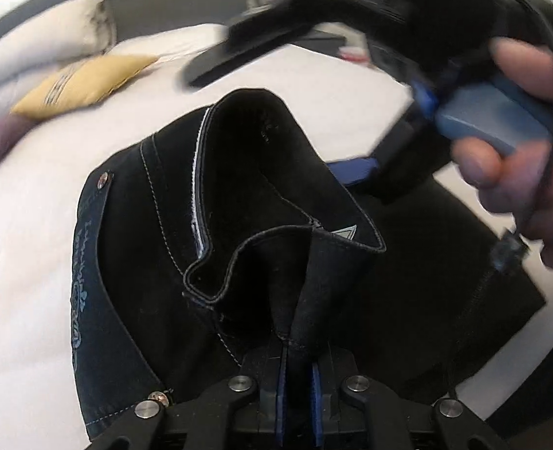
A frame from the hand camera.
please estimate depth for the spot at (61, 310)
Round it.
9 in
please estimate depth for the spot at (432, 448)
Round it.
2 in
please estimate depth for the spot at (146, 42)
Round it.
51 in
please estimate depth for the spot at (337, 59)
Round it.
34 in
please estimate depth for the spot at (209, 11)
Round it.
60 in
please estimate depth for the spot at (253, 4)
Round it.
64 in
